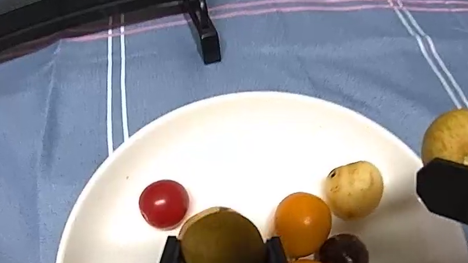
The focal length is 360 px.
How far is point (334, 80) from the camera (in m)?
0.30
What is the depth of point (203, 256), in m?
0.11
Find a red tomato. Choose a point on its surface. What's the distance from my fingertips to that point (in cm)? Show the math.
Where the fingertips would meet: pixel (220, 247), depth: about 13.1 cm
Red tomato: pixel (163, 202), depth: about 21.1 cm
Ahead = object depth - fingertip depth = 21.1 - 13.1 = 8.0 cm
Right of the fingertips: about -3.5 cm
Down from the fingertips: about -0.6 cm
Distance = sqrt(ahead^2 + right^2 + down^2) = sqrt(8.0^2 + (-3.5)^2 + (-0.6)^2) = 8.8 cm
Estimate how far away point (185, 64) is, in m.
0.32
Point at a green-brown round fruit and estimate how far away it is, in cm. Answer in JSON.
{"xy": [222, 247], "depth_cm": 10.7}
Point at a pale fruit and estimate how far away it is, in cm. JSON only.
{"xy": [354, 189], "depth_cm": 20.8}
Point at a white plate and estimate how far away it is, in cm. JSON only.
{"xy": [251, 129], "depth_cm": 25.0}
